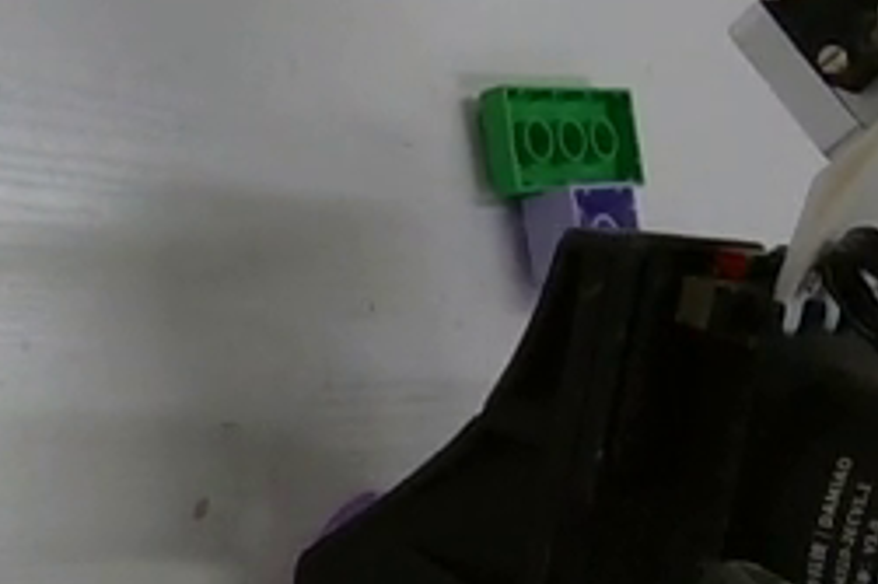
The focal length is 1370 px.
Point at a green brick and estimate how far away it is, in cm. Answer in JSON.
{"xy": [547, 134], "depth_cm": 41.2}
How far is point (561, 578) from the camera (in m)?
0.260
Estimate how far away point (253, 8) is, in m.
0.354
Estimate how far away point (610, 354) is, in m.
0.246
